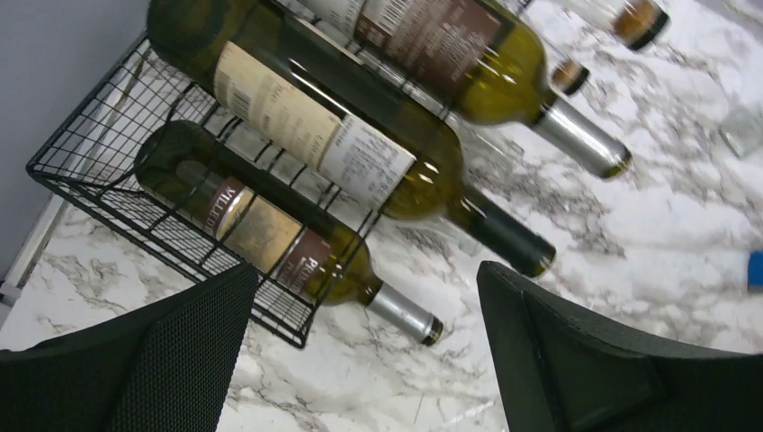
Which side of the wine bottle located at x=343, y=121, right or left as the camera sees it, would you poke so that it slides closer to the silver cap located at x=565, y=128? left
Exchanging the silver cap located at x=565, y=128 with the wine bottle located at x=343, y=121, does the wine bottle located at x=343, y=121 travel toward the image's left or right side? right
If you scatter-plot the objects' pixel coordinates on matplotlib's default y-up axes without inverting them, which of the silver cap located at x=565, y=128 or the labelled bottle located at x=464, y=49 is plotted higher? the silver cap
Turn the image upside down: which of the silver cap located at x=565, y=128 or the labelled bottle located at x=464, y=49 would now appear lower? the labelled bottle
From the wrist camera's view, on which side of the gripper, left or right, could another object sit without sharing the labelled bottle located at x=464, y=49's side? left
